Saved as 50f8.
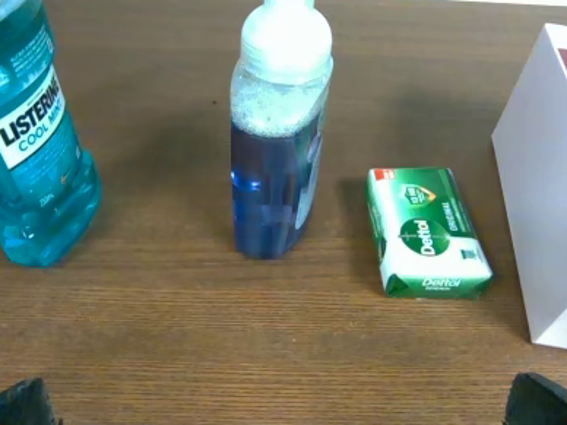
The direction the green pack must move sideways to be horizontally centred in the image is left.
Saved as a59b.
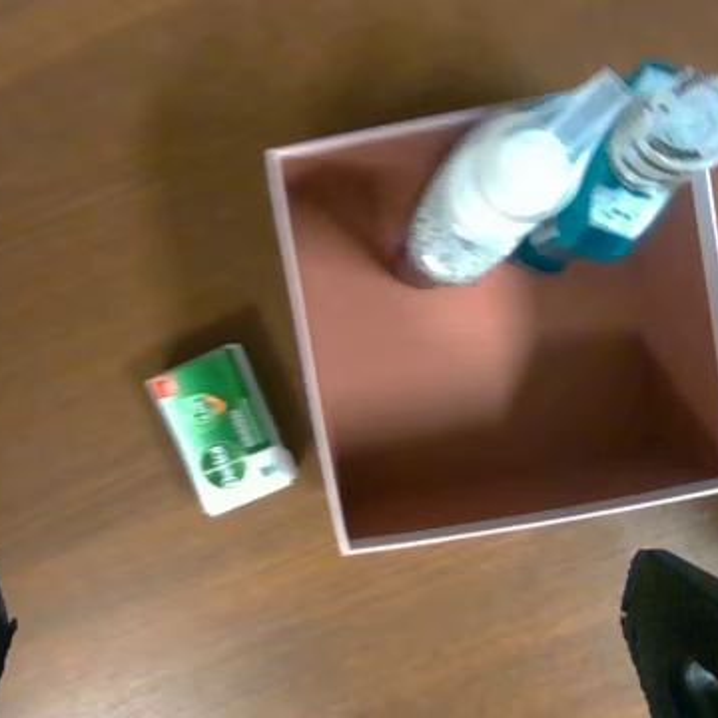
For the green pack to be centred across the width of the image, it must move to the right.
